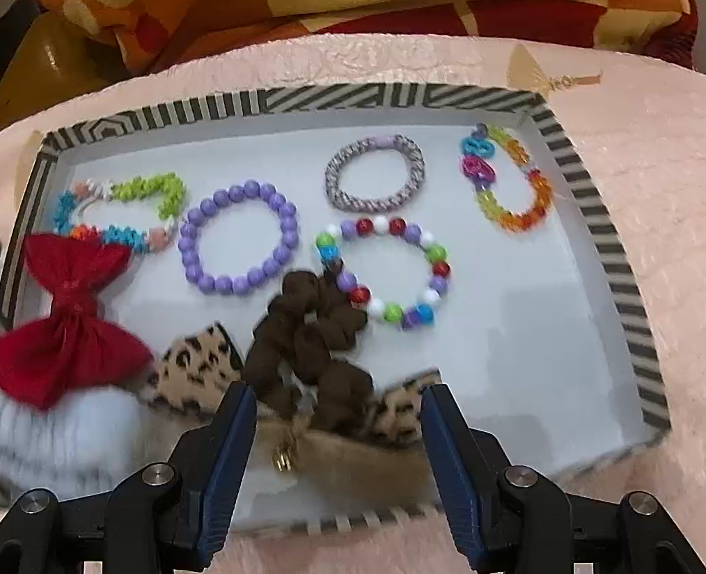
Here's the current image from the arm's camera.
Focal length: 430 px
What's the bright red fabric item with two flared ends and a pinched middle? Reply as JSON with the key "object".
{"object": "bow"}

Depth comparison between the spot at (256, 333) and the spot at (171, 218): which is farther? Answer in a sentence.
The spot at (171, 218) sits farther back.

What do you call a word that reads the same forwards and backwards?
It's called a palindrome, like "level".

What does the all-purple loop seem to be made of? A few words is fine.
Round, plastic-looking beads

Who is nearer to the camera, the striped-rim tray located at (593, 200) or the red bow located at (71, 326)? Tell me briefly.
Closer: the red bow

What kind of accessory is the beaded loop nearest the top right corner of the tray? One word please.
Bracelet

